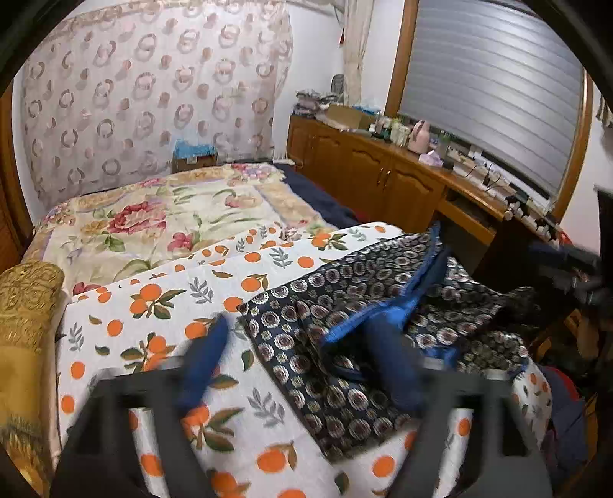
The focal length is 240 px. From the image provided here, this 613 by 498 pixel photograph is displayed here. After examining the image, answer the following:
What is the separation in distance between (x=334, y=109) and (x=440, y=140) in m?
0.79

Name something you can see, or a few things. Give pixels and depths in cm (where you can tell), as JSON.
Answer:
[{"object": "box", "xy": [194, 155], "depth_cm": 139.4}, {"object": "gold cushion", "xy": [27, 307]}, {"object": "floral quilt", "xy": [153, 218], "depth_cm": 71.4}, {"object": "wooden cabinet", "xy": [376, 169], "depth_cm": 132.6}, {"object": "orange-fruit sheet", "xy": [161, 307], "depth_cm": 20.2}]

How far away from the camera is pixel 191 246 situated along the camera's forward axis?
0.63 metres

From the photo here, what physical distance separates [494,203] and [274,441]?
1.33 meters

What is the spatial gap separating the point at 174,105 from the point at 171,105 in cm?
2.6

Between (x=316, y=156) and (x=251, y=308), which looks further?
(x=316, y=156)

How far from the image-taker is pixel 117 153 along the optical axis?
116.0cm

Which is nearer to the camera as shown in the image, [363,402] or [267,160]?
[363,402]

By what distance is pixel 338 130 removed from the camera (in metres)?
1.46

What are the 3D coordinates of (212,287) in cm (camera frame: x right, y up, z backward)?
(-9.1, -3.1, -23.3)

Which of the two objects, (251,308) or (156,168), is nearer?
(251,308)

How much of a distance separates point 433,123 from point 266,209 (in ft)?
4.44

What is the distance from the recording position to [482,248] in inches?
39.96

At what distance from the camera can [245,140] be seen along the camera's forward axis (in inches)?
66.85

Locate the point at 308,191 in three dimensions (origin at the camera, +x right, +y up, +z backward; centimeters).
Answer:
(3.5, 29.3, -102.8)

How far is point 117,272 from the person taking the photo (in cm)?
49.9

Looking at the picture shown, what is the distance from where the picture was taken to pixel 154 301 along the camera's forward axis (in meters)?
0.20

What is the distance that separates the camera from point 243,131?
1642 mm
